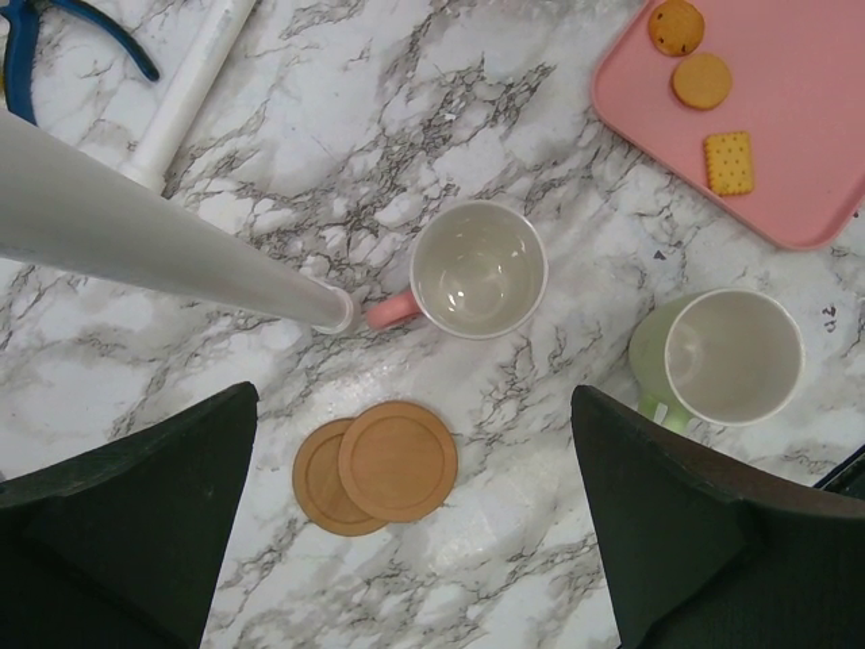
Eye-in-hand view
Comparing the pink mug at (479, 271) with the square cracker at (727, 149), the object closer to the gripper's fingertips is the pink mug.
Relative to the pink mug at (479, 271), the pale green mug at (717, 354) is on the right in the image.
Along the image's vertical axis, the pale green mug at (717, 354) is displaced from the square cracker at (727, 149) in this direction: down.
